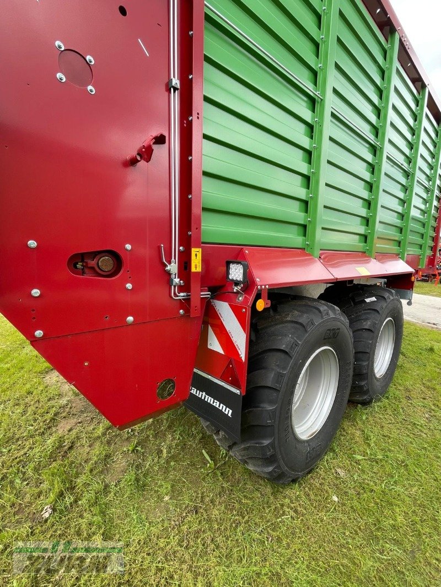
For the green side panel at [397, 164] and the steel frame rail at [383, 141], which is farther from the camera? The green side panel.
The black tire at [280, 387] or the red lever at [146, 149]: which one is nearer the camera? The red lever.
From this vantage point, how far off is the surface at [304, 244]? 7.9 ft.
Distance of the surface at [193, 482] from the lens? 7.1 ft.
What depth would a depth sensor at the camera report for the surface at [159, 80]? 5.0 ft.
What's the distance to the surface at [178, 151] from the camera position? 5.3 ft.
